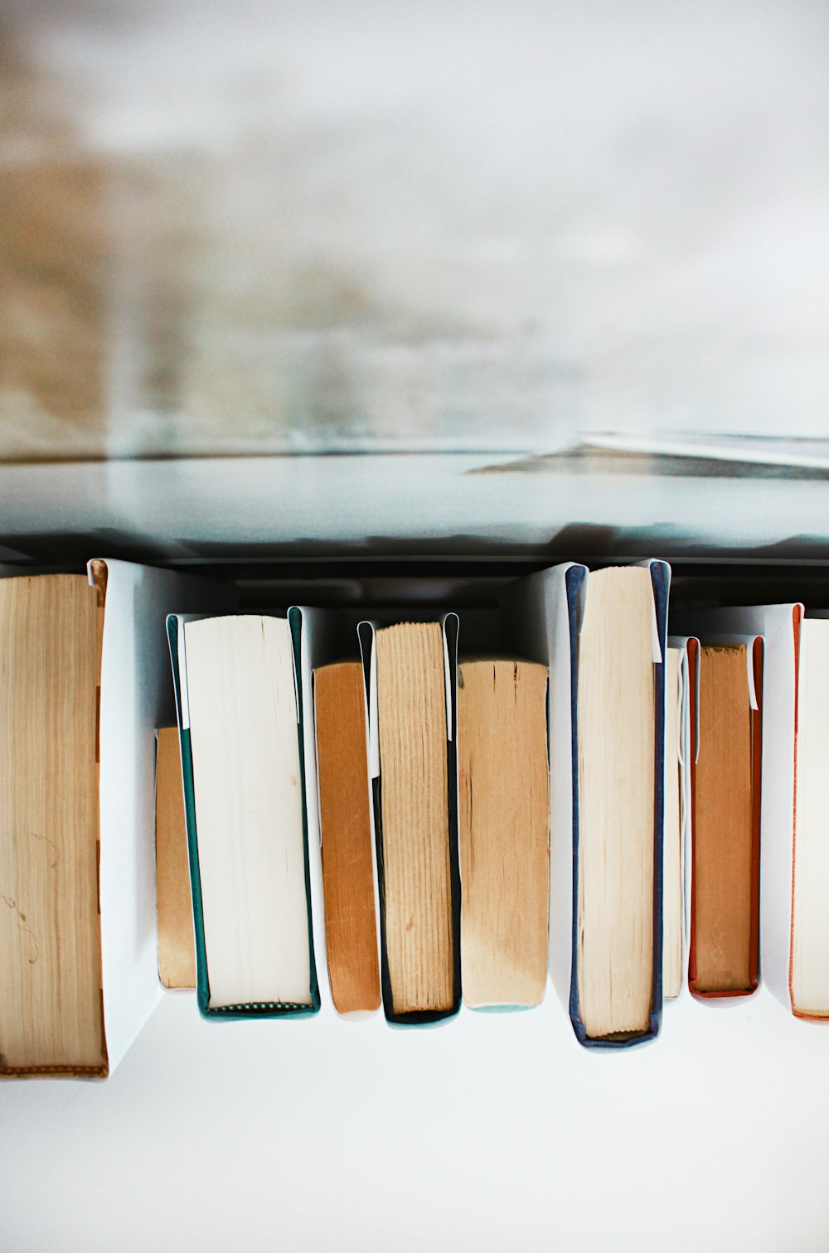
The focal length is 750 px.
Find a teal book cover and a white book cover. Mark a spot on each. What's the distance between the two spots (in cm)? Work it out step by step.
Teal book cover: at (193, 842), depth ≈ 24.6 cm
White book cover: at (133, 776), depth ≈ 25.8 cm
Gap in the image plane ≈ 3.1 cm
Depth gap = 25.8 − 24.6 = 1.2 cm
Total distance = √(gap in the image plane² + depth gap²) = √(3.1² + 1.2²) = 3.3 cm
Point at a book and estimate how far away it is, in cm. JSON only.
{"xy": [603, 787], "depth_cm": 23.9}
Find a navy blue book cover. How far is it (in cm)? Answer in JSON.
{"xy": [660, 805], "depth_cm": 23.9}
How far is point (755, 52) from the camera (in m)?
0.116
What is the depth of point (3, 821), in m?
0.240
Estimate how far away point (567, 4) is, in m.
0.113
